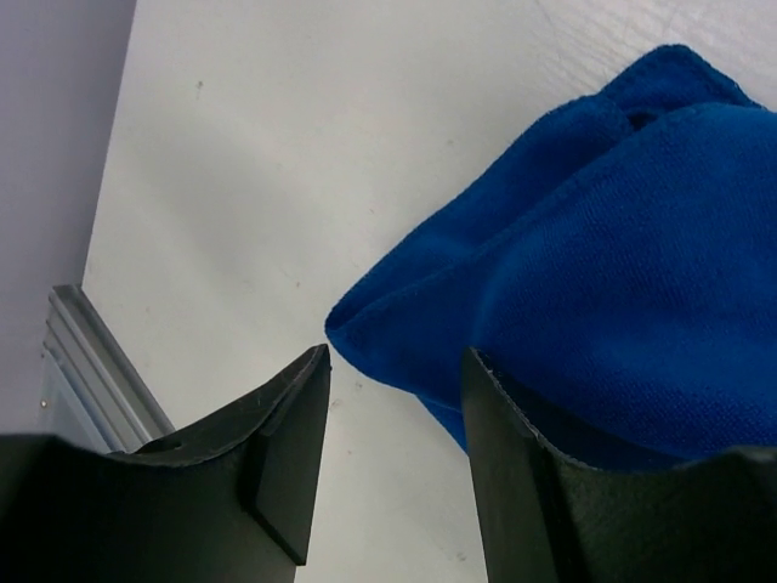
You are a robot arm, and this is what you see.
how much do we shift the wrist sideways to center the fingers on the blue towel at 605,261
Give it in cm.
=> Right: 5.6 centimetres.
How much more forward travel do the fingers need to be level with the blue towel at 605,261? Give it in cm.
=> Approximately 0.7 centimetres.
